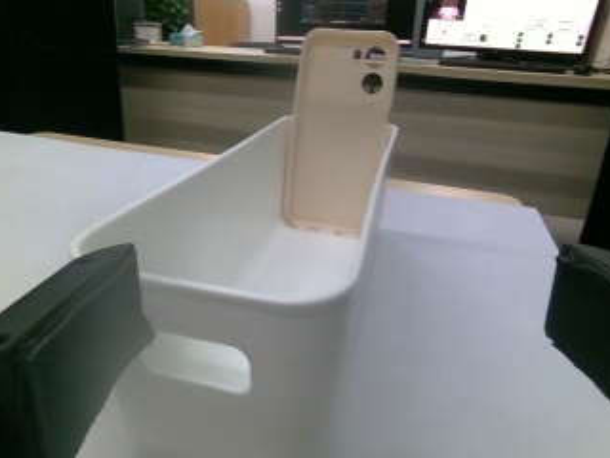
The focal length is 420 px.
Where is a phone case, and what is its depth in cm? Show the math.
Pixel: (342, 123)
Opposite edges: (325, 229), (353, 31)
Span in the image = sqrt((353 - 325)**2 + (229 - 31)**2) = 200 px
Real span ~ 16.9 cm
Depth = focal length * real span / span in the image = 420 * 16.9 / 200 = 35.5 cm
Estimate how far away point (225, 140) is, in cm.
172.2
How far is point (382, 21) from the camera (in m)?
1.69
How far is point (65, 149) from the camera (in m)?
0.57
